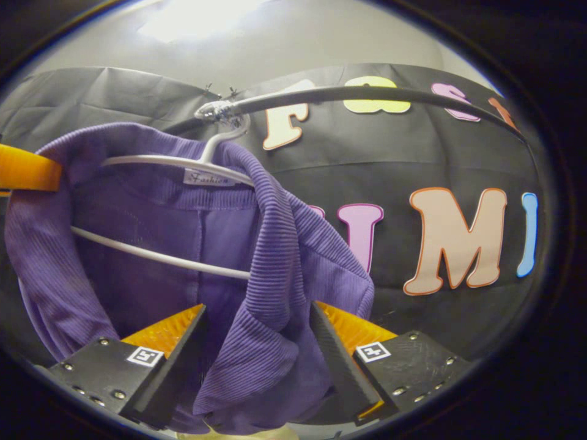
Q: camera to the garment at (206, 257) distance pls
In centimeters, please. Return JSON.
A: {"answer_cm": 16.4}
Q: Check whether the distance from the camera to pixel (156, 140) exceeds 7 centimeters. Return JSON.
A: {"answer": true}
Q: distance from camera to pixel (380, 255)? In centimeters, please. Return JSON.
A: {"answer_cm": 48.9}
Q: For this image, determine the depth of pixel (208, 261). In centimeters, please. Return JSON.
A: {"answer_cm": 16.4}
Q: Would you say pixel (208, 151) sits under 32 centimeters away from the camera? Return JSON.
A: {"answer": true}
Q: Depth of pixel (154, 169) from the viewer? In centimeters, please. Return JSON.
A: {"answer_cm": 14.6}
